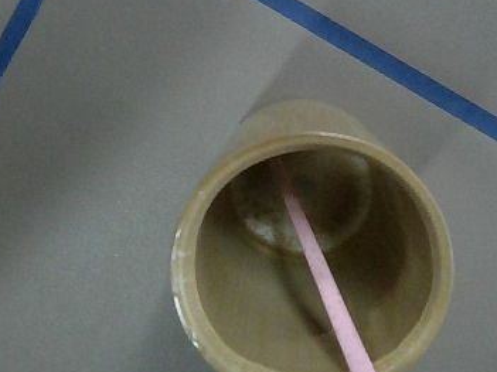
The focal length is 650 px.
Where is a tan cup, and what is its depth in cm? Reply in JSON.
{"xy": [248, 304], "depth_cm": 23.5}
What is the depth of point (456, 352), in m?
0.325
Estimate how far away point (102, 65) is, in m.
0.314
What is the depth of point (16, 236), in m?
0.321
